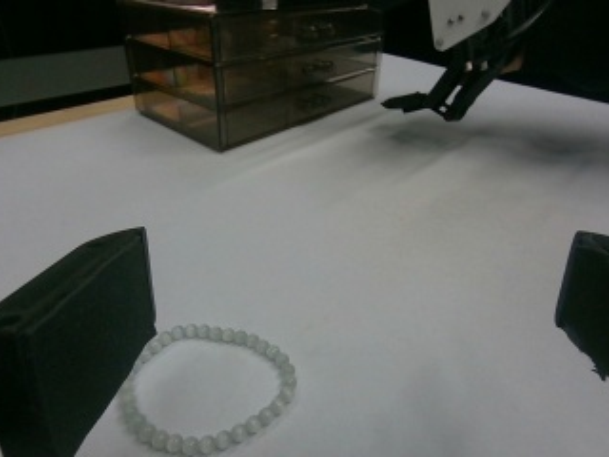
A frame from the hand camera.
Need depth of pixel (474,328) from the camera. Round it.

roughly 8 inches

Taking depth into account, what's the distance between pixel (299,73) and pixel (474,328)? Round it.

roughly 11 inches

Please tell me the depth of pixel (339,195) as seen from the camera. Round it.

roughly 12 inches

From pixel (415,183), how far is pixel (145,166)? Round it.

roughly 8 inches

